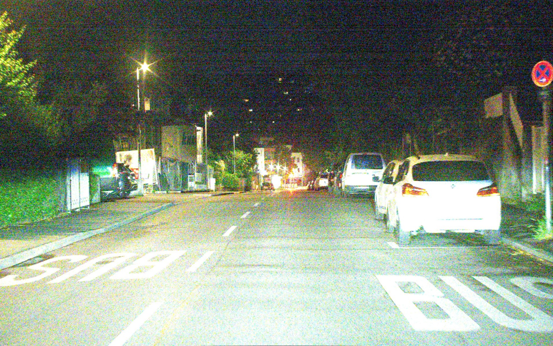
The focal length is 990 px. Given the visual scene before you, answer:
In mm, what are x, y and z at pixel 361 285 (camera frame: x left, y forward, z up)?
(-992, 11277, -1321)

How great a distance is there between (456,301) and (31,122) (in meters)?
14.7

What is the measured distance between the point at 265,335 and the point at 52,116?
1691cm

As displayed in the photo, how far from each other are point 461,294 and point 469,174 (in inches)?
261

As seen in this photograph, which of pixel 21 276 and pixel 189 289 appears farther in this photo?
pixel 21 276

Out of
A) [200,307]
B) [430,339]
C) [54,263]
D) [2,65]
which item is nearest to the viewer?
[430,339]

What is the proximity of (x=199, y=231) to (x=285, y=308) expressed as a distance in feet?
36.1

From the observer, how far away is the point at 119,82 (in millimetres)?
33176

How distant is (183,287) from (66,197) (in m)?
15.5

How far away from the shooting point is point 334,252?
15347 millimetres

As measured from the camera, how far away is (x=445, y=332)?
8.38 meters

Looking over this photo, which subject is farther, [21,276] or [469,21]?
[469,21]

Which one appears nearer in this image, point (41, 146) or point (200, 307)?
point (200, 307)

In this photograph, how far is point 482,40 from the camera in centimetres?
3360

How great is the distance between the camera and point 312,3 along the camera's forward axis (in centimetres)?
4372

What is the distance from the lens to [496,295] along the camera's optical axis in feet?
35.3

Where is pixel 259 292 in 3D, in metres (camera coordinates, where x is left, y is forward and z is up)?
(0.16, 10.79, -1.33)

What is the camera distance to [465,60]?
34450 millimetres

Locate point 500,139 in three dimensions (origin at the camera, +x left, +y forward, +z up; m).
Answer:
(-6.78, 29.65, 0.88)

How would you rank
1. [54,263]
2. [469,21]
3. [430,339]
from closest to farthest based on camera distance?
[430,339] < [54,263] < [469,21]

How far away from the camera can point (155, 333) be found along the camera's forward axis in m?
8.44

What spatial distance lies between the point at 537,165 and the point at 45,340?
727 inches

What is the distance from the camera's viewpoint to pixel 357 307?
32.4 feet
